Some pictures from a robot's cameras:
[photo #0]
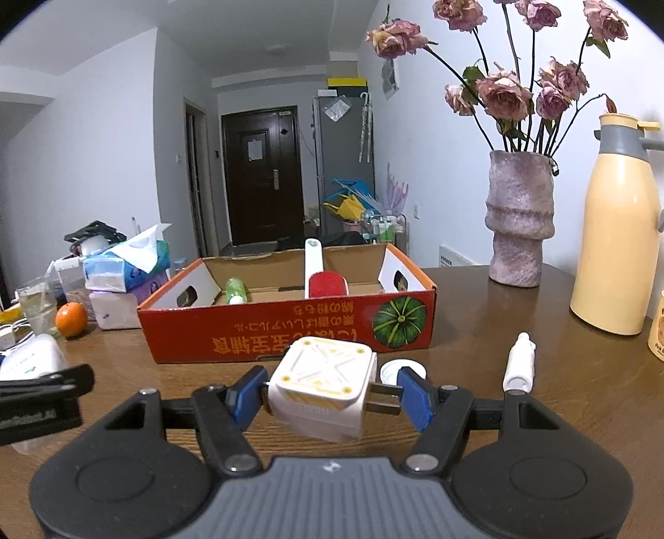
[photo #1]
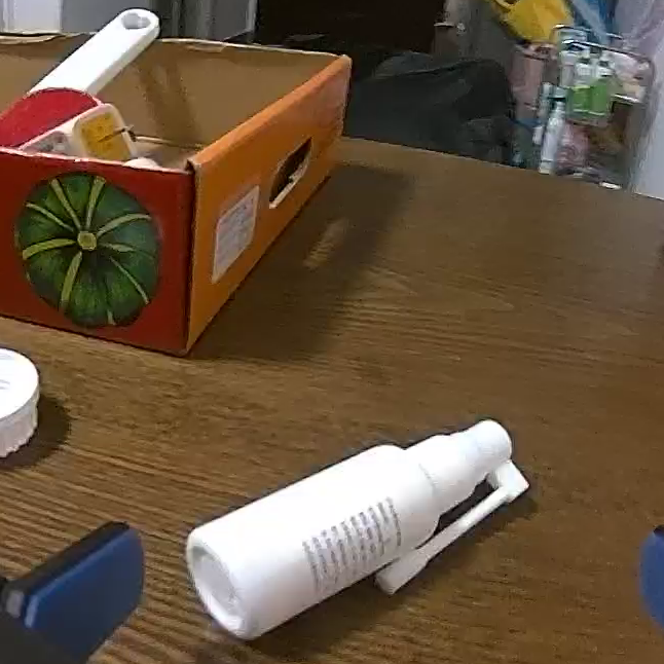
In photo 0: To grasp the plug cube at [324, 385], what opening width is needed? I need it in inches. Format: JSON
{"value_in": 1.5}
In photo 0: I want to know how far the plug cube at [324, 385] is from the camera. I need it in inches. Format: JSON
{"value_in": 4.6}
